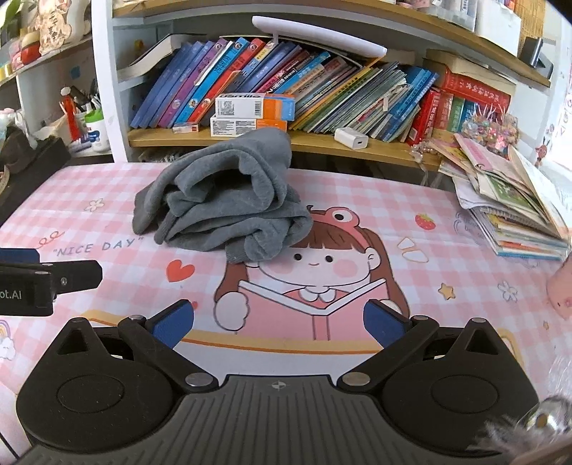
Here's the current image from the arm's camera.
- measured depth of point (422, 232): 35.4cm
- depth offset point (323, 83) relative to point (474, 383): 40.1cm
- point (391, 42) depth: 45.5cm
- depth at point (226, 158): 23.0cm
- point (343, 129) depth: 47.0cm
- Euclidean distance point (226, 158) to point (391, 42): 54.5cm
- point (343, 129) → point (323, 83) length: 9.8cm
